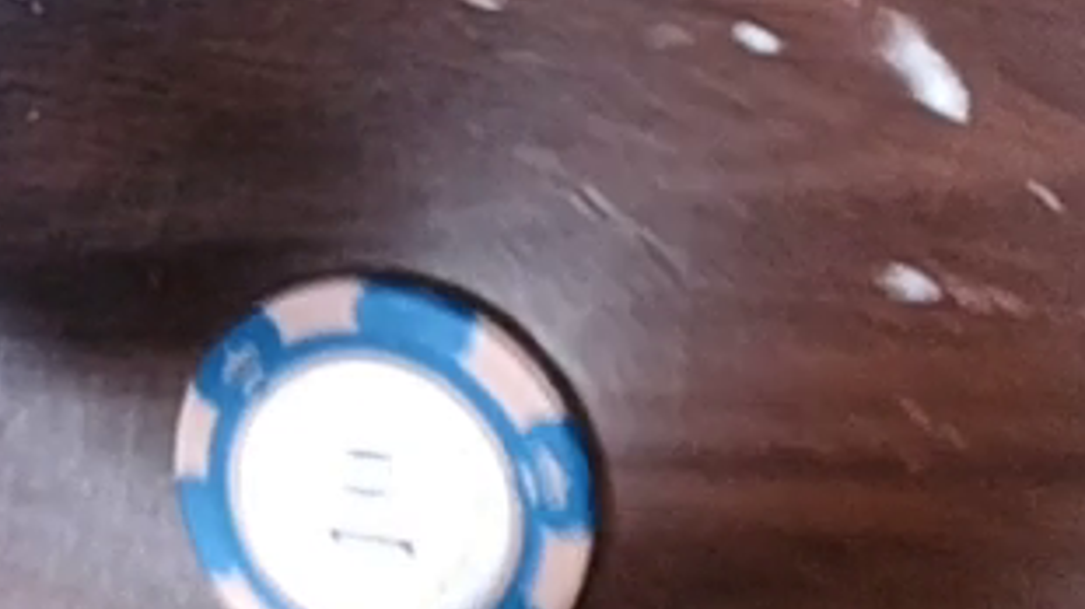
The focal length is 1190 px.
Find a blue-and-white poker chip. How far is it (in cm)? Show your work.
Pixel: (383, 460)
Endpoints: (188, 403), (587, 574)
Apparent size = √((587 − 188)² + (574 − 403)²) = 434 px
True size ≈ 4.0 cm
Depth = focal length × true size / apparent size = 1190 × 4.0 / 434 = 11.0 cm
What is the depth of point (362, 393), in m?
0.10
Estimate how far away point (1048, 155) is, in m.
0.08
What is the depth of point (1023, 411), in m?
0.09
